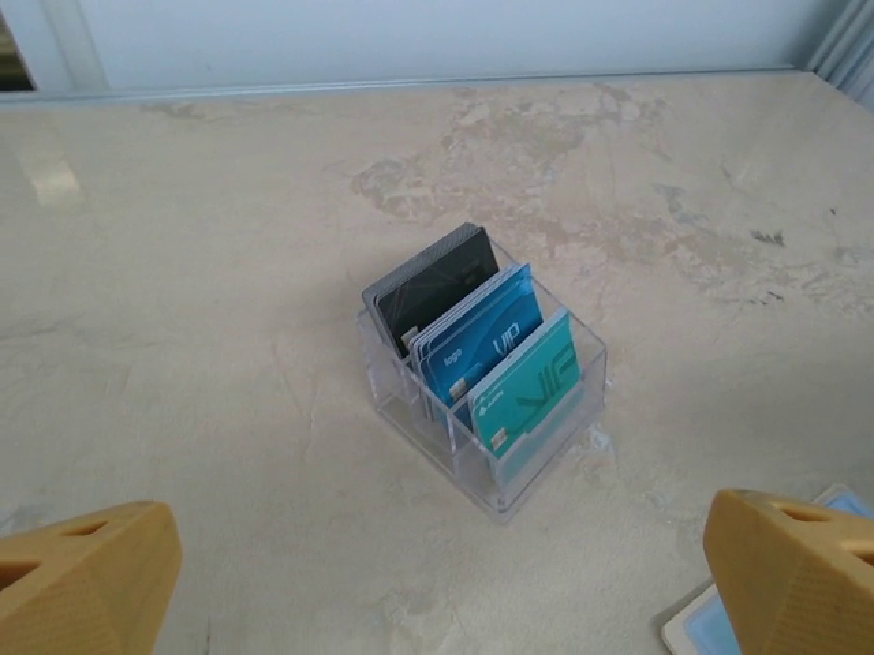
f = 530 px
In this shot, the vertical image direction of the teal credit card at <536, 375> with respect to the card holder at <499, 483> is up.
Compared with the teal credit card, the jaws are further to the left in the image.
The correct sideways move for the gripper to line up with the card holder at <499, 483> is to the right.
